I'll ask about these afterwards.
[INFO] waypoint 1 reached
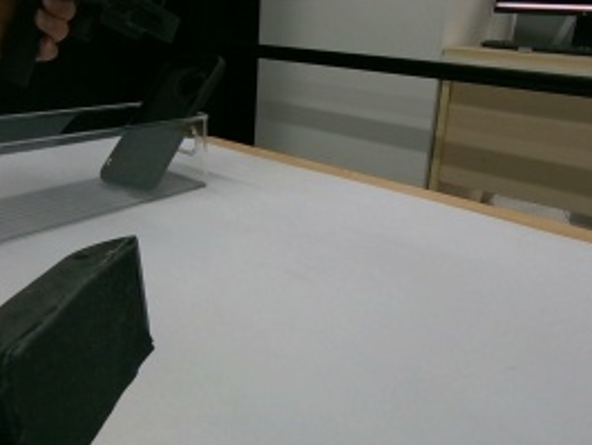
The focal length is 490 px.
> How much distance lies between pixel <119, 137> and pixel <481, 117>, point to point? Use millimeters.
1282 millimetres.
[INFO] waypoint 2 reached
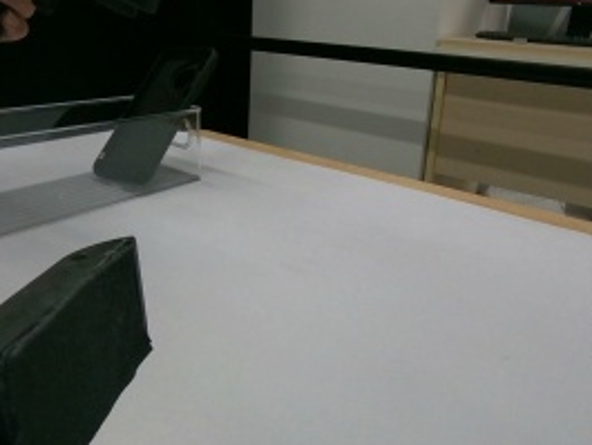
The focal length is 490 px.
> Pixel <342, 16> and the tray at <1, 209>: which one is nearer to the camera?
The tray at <1, 209>.
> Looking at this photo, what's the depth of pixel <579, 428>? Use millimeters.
207 millimetres.
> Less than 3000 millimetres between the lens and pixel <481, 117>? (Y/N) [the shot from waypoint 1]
Y.
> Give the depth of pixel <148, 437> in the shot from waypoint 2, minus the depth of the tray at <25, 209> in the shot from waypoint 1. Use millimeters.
-180 millimetres.
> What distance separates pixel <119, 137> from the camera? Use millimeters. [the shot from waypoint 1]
424 millimetres.
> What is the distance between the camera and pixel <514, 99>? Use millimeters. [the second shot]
1376 millimetres.
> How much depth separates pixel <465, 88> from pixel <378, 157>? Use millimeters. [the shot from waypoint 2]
223 millimetres.
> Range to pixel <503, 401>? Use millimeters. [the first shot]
227 millimetres.
